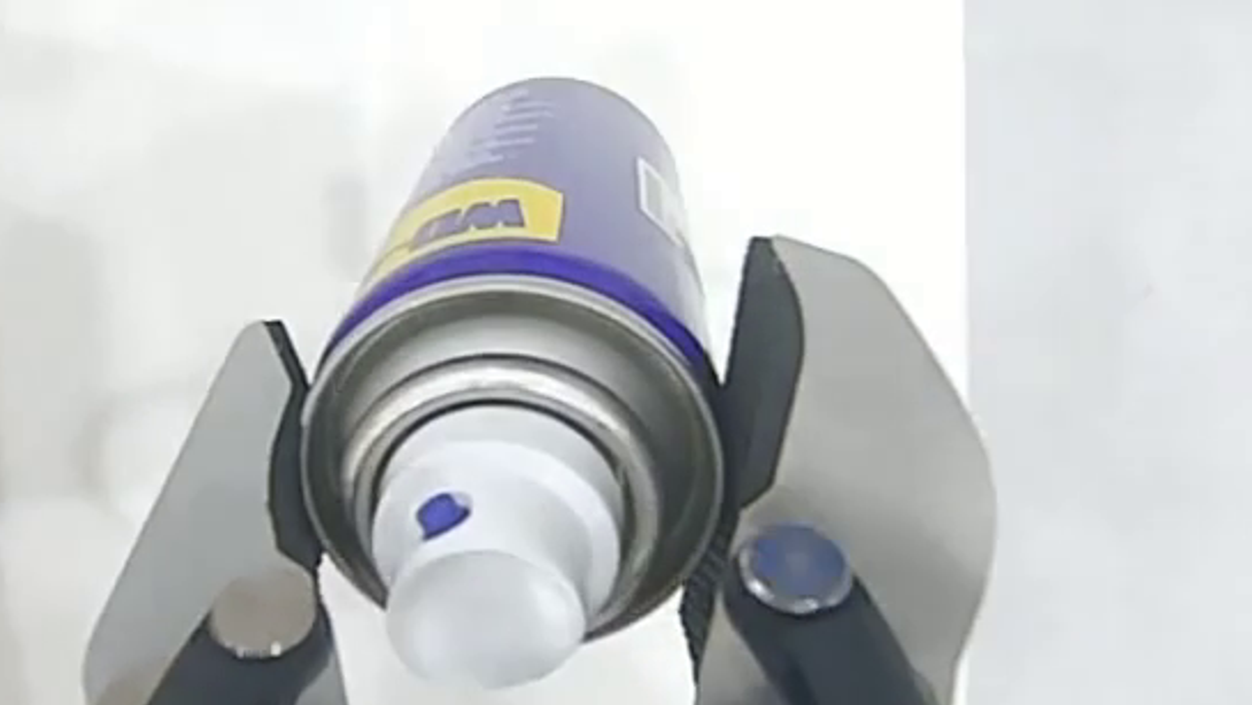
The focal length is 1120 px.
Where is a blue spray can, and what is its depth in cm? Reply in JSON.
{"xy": [515, 455], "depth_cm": 8.6}
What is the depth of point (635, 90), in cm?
26.6
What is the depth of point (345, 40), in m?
0.272
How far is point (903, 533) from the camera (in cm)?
8.3
